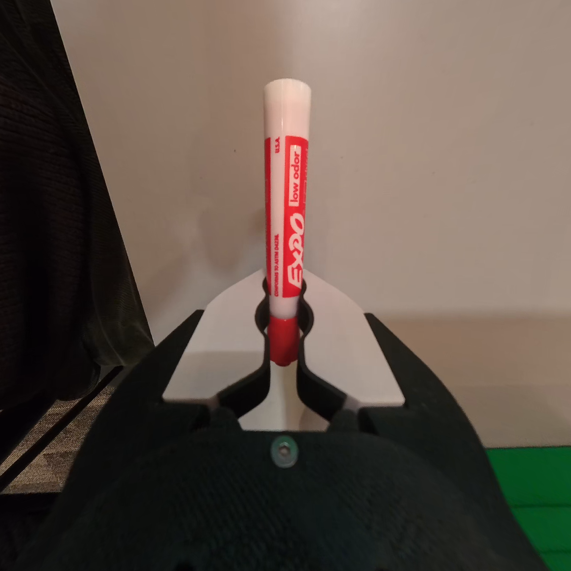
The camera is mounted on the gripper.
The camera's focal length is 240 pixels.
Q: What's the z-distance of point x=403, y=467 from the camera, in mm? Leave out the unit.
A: 48
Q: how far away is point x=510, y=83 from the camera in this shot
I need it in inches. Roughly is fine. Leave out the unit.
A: 6
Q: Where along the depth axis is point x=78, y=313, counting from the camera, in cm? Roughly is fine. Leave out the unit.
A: 23
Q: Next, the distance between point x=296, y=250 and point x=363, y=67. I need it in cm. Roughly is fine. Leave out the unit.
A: 13
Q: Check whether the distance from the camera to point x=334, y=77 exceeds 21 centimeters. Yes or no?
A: No
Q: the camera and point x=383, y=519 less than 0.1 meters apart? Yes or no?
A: Yes
